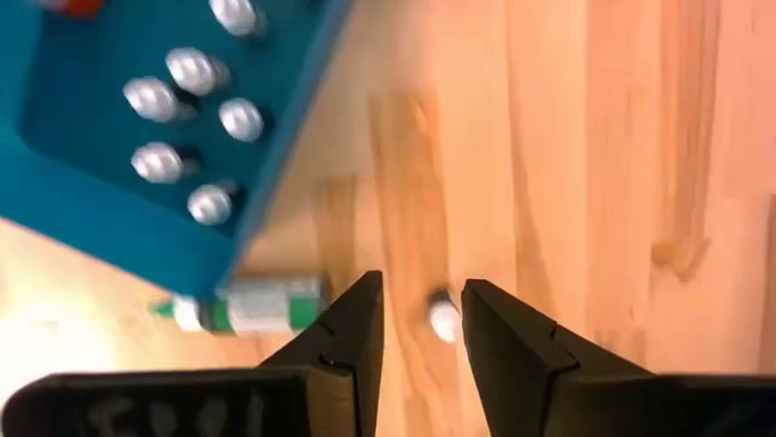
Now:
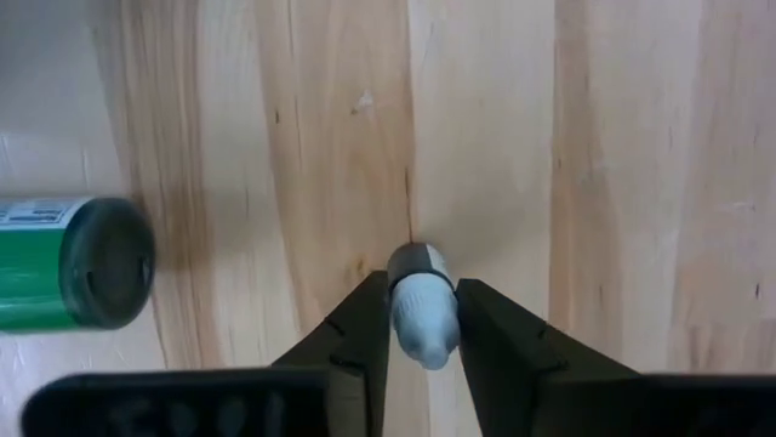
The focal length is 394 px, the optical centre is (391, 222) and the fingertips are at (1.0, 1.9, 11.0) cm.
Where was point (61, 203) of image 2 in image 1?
[308, 282]
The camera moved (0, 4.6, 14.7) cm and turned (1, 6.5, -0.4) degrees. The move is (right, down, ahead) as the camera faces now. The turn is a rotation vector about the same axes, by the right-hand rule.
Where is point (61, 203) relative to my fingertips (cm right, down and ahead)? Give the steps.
Match in image 1: (308, 282)
Lens distortion: small
With the camera's turn undone = (308, 282) rotated by (-1, -6.5, 0.4) degrees = (259, 290)
Parallax in x = 259 - 61 = 198 px
Pixels from centre = 259 - 391 = -132 px
Depth = (focal length * move right - pixels from centre * move ahead) / parallax = (394 * 0 - (-132) * 14.7) / 198 = (0 - (-1940.4)) / 198 = 1940.4 / 198 = 9.8 cm
Right of the camera = (x - centre x) * depth / focal length = (61 - 391) * 9.8 / 394 = -8.2 cm
Down from the camera = (y - centre y) * depth / focal length = (203 - 222) * 9.8 / 394 = -0.5 cm
Offset = (right, down, depth) - fingertips = (-8.2, -0.5, 9.8) - (1.0, 1.9, 11.0) = (-9.2, -2.4, -1.2) cm
Would the fingertips close on that exact spot? no
